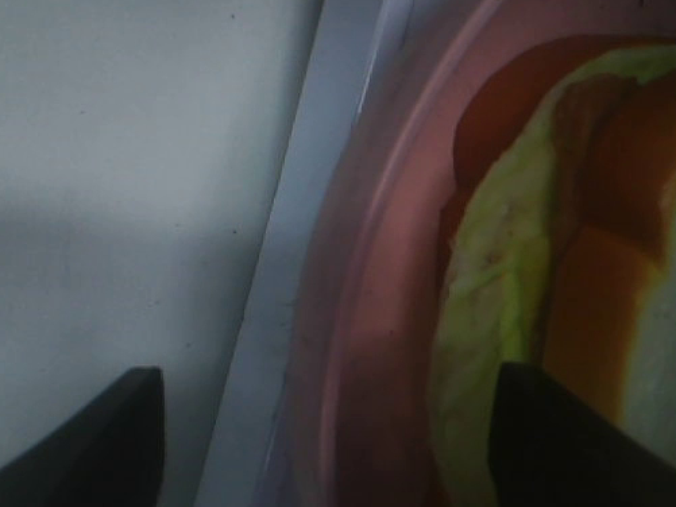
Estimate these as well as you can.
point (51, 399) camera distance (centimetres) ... 18.6
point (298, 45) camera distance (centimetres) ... 20.3
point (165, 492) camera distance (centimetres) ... 21.0
